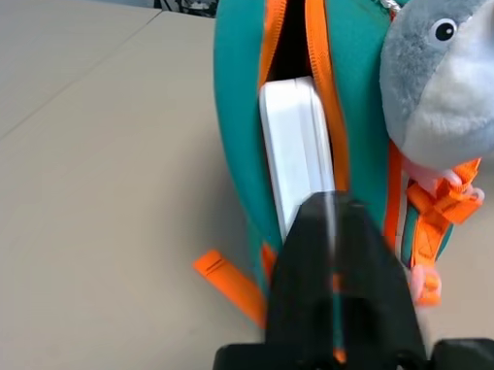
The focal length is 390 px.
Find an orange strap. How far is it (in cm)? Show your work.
Location: (214, 267)
Edge pixels: (227, 296), (245, 276)
Size in pixels = √((245 - 227)² + (296 - 276)²) = 27 px
True size ≈ 2.2 cm
Distance from the camera = focal length × true size / size in pixels = 390 × 2.2 / 27 = 31.8 cm
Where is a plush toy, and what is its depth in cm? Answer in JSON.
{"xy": [477, 50], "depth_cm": 12.4}
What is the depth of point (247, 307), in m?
0.303
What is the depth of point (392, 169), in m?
0.183
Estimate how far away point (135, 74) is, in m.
0.539
